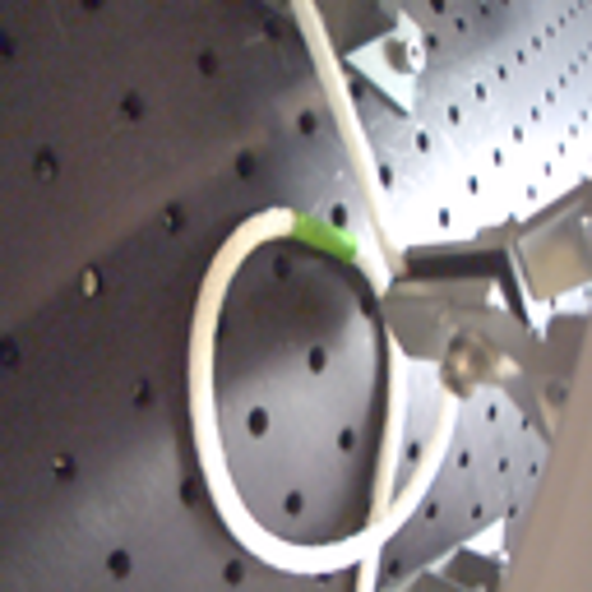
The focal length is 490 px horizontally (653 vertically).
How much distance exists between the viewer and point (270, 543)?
0.13m

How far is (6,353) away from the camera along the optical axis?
11.1cm

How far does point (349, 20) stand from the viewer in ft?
0.44

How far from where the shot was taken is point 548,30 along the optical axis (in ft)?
0.83

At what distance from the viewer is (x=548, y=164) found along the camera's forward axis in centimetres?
24.0

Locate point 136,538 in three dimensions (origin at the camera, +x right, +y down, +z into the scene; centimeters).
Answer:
(-4.2, 4.6, 11.5)

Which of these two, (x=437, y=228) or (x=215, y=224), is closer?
(x=215, y=224)

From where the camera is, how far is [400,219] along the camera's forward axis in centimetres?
16.8

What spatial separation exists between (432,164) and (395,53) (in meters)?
0.04

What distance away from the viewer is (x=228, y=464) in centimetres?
13.0

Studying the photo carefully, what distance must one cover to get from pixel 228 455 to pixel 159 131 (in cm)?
6.8

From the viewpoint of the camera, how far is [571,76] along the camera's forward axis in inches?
10.33

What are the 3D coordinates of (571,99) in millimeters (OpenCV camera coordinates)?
(168, -94, 261)

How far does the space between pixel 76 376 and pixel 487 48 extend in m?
0.20

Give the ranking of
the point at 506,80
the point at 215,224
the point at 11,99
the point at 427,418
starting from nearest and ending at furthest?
the point at 11,99
the point at 215,224
the point at 427,418
the point at 506,80

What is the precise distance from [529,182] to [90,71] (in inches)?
8.04

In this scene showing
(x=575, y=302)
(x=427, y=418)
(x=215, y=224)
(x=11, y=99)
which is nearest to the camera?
(x=11, y=99)

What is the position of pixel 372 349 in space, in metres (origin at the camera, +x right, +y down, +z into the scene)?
(0.024, 0.012, 0.161)

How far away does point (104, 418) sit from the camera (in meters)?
0.11

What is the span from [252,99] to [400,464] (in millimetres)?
107

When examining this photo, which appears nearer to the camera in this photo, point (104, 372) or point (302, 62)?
point (104, 372)

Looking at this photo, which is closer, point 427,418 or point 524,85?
point 427,418
